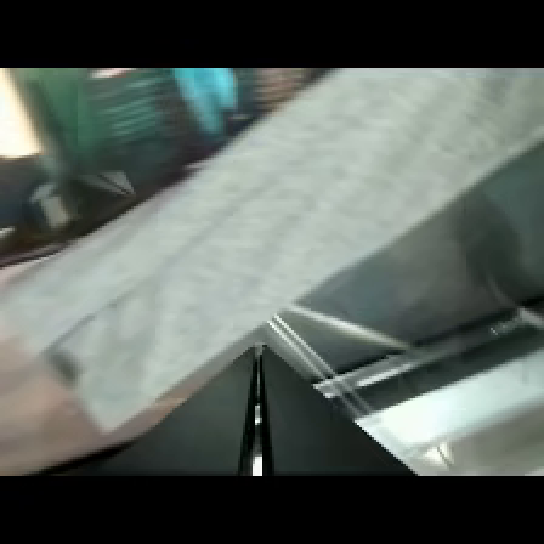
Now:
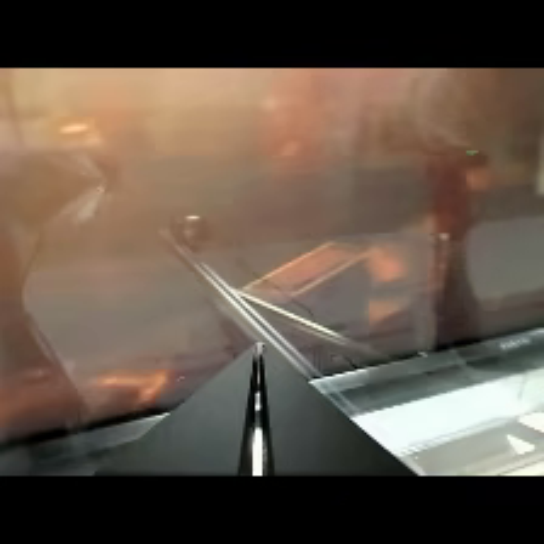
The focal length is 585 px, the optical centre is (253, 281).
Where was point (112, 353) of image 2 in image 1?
[43, 410]
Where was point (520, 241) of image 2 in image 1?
[475, 211]
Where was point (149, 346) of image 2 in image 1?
[79, 396]
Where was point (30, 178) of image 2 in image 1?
out of view
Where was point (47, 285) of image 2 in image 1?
out of view
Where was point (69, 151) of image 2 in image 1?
out of view
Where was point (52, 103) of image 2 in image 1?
out of view
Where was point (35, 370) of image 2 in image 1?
out of view
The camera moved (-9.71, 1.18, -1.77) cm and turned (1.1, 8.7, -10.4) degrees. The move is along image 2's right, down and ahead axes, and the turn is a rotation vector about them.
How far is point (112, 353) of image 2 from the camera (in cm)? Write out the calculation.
Match in image 1: (43, 410)
Lens distortion: small
Without the rotation = (43, 410) rotated by (-1.1, -8.7, 10.4) degrees = (-88, 380)
Parallax in x = -88 - 112 = -200 px
Pixels from centre = -88 - 253 = -341 px
Depth = (focal length * move right - pixels from centre * move ahead) / parallax = (585 * (-9.71) - (-341) * (-1.77)) / (-200) = (-5680.35 - 603.57) / (-200) = -6283.92 / (-200) = 31.4 cm
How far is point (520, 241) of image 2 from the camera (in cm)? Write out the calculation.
Match in image 1: (475, 211)
Lens distortion: small
Without the rotation = (475, 211) rotated by (-1.1, -8.7, 10.4) degrees = (386, 257)
Parallax in x = 386 - 520 = -134 px
Pixels from centre = 386 - 253 = 133 px
Depth = (focal length * move right - pixels from centre * move ahead) / parallax = (585 * (-9.71) - 133 * (-1.77)) / (-134) = (-5680.35 - (-235.41)) / (-134) = -5444.94 / (-134) = 40.6 cm
